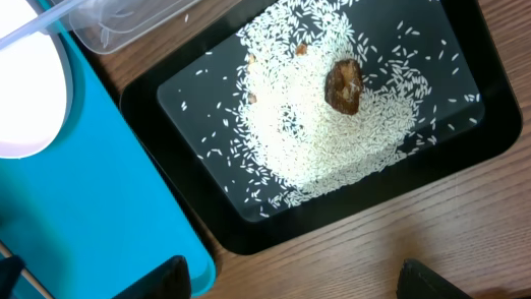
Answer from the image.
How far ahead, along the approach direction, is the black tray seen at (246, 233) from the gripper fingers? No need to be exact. 0.20 m
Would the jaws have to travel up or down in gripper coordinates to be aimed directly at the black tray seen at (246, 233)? down
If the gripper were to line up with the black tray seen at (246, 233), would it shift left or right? left
